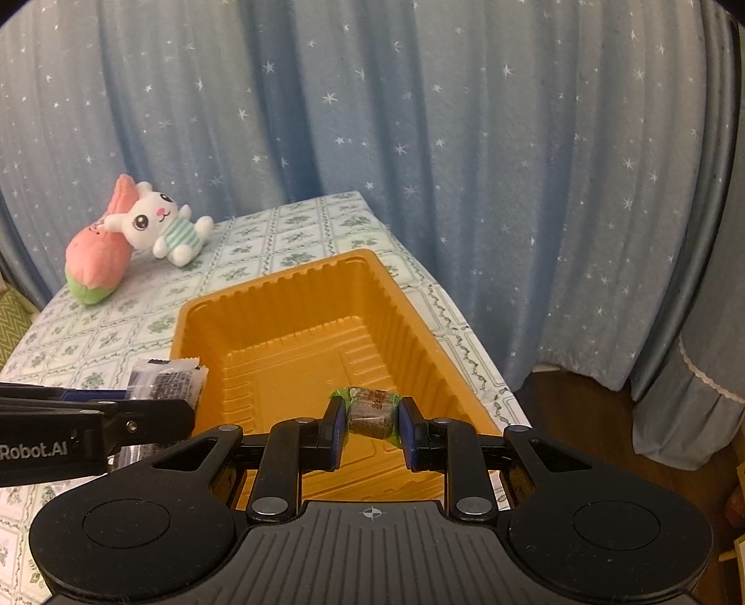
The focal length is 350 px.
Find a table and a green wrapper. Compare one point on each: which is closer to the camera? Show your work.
Table: pixel (298, 233), depth ≈ 58.5 cm
Green wrapper: pixel (370, 412), depth ≈ 12.8 cm
Depths: 12.8 < 58.5
Closer: green wrapper
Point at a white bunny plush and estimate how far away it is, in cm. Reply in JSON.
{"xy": [154, 228], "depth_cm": 50.0}
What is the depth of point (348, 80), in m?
0.599
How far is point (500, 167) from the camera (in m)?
0.686
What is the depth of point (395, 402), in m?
0.131
